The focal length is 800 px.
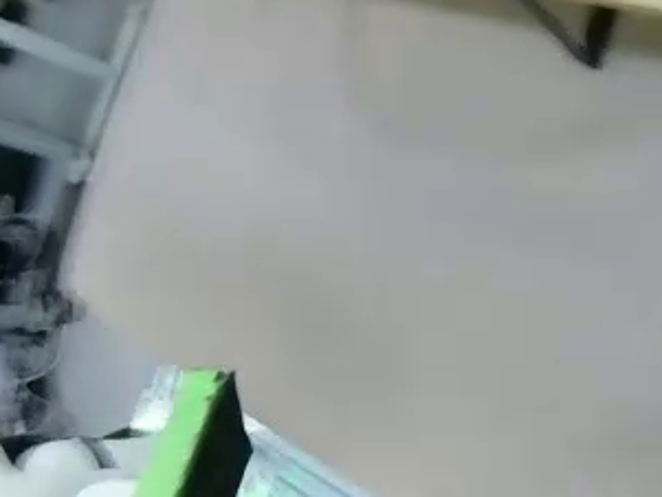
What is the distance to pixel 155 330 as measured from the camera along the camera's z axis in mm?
894

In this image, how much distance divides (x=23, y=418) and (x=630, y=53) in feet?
7.57

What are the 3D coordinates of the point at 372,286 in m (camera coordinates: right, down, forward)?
(0.037, 0.035, 0.729)

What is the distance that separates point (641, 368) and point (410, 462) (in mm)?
221

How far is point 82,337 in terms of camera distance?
2336 millimetres

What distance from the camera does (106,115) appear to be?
2378 millimetres

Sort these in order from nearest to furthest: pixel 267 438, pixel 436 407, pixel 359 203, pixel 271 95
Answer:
pixel 436 407, pixel 359 203, pixel 271 95, pixel 267 438

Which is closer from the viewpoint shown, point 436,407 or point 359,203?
point 436,407

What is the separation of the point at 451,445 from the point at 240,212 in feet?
1.10

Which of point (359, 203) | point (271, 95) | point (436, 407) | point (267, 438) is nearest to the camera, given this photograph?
point (436, 407)

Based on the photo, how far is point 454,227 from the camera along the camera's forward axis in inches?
27.05

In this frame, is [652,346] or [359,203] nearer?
[652,346]

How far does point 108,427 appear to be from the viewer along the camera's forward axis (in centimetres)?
221.9

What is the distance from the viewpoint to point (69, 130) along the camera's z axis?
8.206 ft

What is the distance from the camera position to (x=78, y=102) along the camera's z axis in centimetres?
251.0

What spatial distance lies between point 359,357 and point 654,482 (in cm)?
28.7

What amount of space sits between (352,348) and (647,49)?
371 millimetres

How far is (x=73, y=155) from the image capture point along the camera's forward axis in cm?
229.9

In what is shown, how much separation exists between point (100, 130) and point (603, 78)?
2.00 m

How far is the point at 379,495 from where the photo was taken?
69.5 centimetres

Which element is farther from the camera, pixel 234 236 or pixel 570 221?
pixel 234 236

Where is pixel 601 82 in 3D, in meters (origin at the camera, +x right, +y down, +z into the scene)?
(0.221, -0.136, 0.620)

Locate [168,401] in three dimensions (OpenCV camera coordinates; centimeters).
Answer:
(-21.9, 20.4, 104.3)
